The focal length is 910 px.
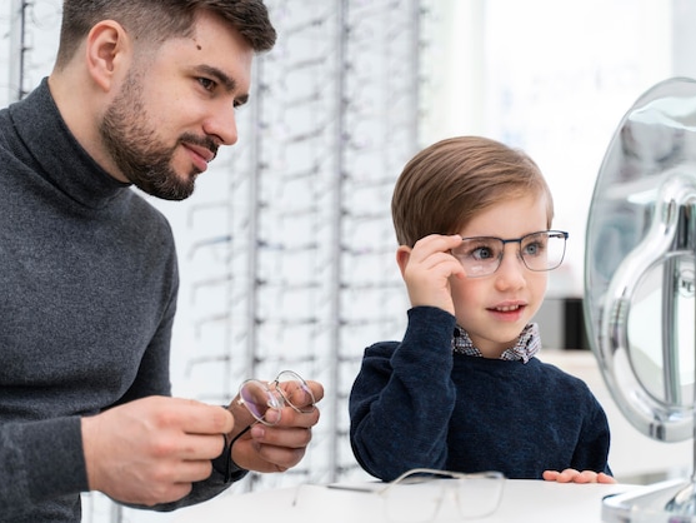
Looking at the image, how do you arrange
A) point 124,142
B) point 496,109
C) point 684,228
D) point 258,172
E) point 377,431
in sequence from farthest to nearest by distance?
point 496,109 → point 258,172 → point 124,142 → point 377,431 → point 684,228

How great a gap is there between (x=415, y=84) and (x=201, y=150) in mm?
1602

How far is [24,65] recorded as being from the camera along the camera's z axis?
1802 millimetres

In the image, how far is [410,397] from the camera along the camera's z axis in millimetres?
1005

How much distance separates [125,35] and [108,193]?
0.22 meters

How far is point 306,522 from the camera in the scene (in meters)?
0.80

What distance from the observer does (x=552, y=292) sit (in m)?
3.05

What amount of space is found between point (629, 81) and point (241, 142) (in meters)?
1.25

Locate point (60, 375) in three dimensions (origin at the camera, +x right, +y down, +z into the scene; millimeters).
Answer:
(-380, 151, 1200)

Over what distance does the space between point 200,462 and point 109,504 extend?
121 cm

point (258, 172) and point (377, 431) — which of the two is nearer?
point (377, 431)

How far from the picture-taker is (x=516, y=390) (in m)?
1.11

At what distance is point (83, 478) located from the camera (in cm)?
93

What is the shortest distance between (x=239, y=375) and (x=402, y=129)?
37.2 inches

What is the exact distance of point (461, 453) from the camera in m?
1.09

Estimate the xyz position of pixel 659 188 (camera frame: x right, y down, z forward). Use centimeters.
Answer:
(28, -7, 83)

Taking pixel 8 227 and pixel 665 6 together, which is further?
pixel 665 6

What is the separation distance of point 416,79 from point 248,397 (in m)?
1.89

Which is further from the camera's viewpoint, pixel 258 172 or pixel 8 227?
pixel 258 172

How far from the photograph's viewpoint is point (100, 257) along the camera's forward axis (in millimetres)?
1277

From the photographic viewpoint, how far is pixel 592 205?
821 millimetres

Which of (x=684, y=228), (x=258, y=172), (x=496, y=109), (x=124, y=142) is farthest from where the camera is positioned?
(x=496, y=109)

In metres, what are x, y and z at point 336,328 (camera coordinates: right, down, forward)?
(-0.03, 0.19, 2.57)
